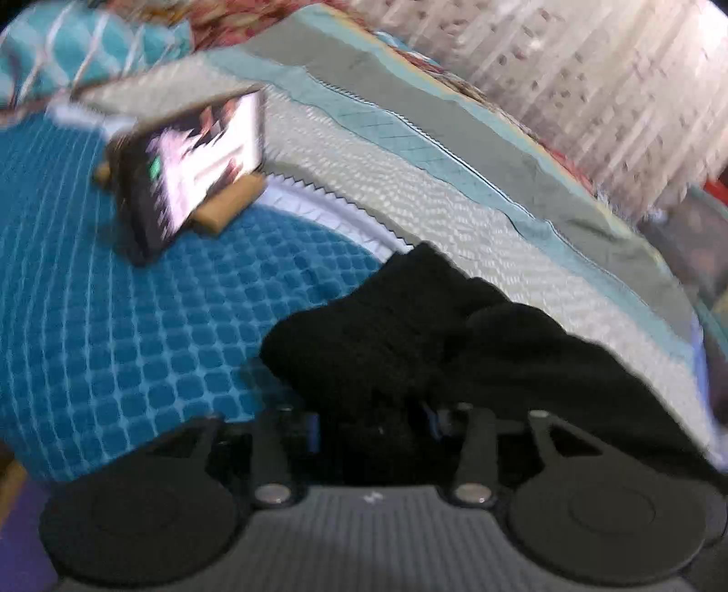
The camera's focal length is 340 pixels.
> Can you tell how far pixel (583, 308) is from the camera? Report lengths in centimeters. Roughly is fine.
42 centimeters
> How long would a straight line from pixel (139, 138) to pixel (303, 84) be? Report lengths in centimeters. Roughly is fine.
45 centimeters
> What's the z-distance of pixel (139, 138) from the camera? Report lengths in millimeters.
112 millimeters
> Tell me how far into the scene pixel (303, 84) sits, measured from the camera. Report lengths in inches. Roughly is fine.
18 inches
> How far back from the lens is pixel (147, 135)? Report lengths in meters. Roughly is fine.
0.12 meters
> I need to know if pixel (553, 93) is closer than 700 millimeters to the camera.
no
